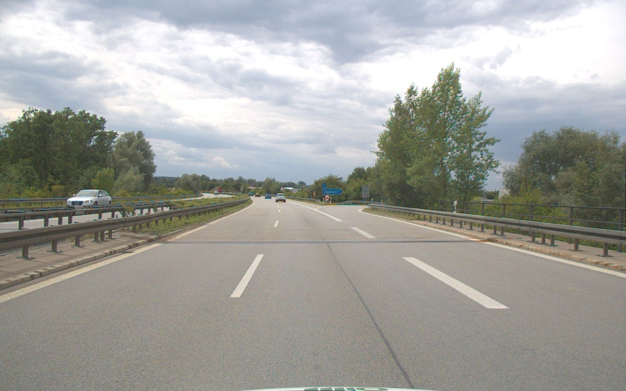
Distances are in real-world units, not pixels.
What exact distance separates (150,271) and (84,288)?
2.05 meters

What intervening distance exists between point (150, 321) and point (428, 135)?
112 feet

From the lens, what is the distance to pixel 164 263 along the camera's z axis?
12222mm

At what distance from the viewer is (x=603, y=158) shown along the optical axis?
61881mm

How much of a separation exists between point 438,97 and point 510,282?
3144 centimetres

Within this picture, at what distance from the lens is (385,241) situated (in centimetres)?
1815

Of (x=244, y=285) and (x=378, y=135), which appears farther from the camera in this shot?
(x=378, y=135)

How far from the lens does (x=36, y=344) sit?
5.56 meters

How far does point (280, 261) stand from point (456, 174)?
93.3 feet

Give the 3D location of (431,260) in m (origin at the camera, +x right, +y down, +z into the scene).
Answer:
(2.75, 1.57, 12.75)

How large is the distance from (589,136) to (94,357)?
70.7 m

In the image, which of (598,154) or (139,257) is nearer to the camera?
(139,257)

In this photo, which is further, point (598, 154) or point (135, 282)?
point (598, 154)

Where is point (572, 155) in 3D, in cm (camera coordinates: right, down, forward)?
(3344, -459, 6930)

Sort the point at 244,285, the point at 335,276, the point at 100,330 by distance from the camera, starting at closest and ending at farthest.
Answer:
the point at 100,330 < the point at 244,285 < the point at 335,276

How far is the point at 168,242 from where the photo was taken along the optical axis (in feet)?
59.2

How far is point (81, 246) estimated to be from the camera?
45.5ft

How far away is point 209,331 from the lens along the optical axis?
605 cm

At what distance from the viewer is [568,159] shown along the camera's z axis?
6961cm

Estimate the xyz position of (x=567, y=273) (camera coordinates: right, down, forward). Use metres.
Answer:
(4.99, 1.55, 10.54)

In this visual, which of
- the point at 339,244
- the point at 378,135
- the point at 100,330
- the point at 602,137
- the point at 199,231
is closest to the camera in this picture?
the point at 100,330

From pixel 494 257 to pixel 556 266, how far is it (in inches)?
72.1

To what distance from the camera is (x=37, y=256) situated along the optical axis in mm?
11750
